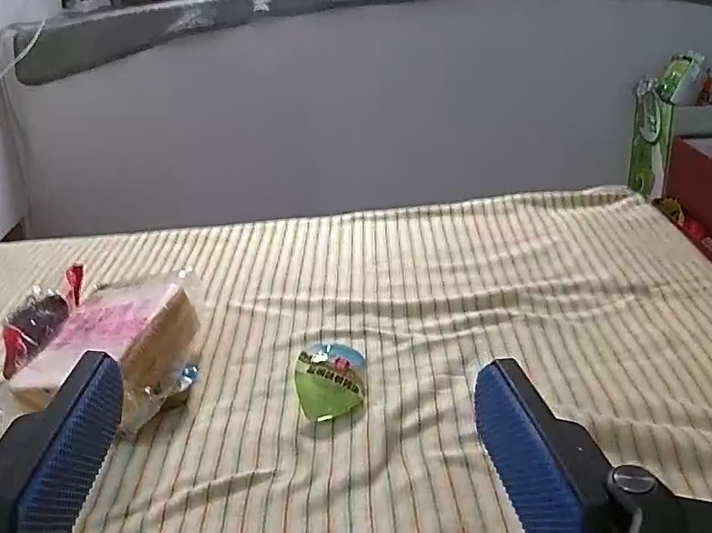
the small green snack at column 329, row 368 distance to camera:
11.0in.
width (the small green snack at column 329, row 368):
1.4in.
